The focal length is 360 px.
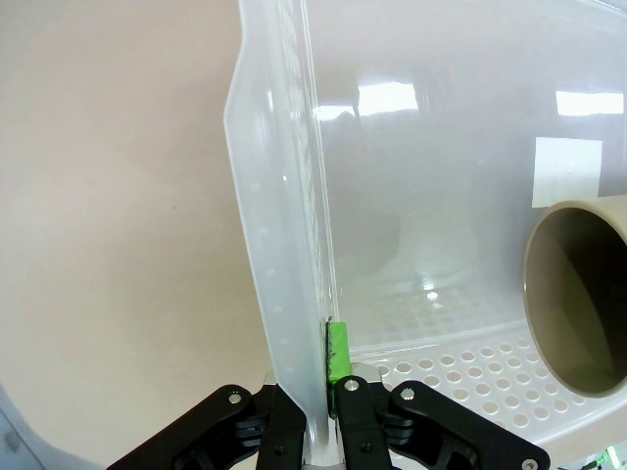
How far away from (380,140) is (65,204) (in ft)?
0.705

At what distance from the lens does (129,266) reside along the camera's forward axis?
218 millimetres

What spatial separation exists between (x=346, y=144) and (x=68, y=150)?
0.183 meters

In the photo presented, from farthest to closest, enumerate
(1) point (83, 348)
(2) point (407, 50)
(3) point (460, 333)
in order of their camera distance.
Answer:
(1) point (83, 348)
(3) point (460, 333)
(2) point (407, 50)

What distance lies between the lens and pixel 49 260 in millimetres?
229

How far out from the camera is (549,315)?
17.8 centimetres

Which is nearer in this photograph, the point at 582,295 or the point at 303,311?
the point at 303,311

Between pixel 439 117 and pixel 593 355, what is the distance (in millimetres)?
165

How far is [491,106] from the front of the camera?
6.45 inches

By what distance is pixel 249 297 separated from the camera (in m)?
0.215

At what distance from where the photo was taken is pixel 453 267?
0.670 ft

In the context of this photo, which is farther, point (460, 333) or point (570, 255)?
point (460, 333)

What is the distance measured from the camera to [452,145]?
174 millimetres

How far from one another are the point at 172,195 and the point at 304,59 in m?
0.106

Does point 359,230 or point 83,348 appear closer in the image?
point 359,230

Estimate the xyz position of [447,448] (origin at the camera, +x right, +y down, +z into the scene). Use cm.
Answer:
(3.5, 5.4, 7.7)

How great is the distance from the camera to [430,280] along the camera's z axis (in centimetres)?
20.7

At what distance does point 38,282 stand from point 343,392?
0.284 metres

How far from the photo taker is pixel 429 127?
17.2cm

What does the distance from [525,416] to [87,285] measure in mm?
308

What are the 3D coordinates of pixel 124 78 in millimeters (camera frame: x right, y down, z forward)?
(-110, -95, 173)

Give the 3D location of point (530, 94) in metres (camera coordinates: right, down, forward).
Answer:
(0.127, -0.085, 0.167)

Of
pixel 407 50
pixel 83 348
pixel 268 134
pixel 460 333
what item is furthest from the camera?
pixel 83 348
